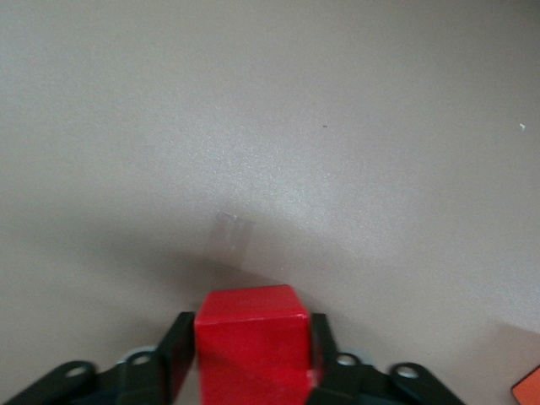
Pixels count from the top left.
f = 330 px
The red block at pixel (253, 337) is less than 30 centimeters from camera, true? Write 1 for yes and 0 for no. 1
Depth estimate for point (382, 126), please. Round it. 19 centimeters
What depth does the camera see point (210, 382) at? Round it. 14 centimeters
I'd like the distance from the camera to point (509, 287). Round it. 20 centimeters
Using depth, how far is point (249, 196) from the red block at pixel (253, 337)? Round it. 8 centimeters
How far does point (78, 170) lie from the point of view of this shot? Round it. 18 centimeters
